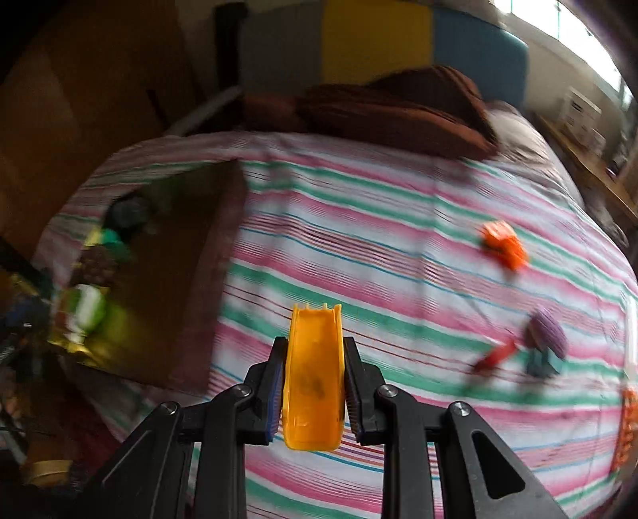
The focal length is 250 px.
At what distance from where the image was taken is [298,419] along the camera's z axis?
0.09 m

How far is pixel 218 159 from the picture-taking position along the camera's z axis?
1.289 ft

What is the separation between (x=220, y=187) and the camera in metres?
0.32

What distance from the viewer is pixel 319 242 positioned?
0.874 feet

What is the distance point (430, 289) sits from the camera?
22.9cm

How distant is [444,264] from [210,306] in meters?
0.25

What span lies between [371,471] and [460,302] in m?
0.18

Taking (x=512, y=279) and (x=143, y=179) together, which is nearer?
(x=512, y=279)

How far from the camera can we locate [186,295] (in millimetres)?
251

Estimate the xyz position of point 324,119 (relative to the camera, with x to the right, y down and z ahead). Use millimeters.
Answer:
(20, -283, 372)

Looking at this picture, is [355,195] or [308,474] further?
[355,195]

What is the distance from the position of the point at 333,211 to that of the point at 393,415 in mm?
256

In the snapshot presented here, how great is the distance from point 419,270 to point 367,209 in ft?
0.33

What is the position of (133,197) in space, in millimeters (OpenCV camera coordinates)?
(-302, -137, 314)

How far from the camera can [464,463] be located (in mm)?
41

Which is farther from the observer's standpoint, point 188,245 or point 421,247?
point 188,245

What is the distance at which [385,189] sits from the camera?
304 millimetres

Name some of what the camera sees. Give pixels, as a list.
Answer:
- tray [191, 288]
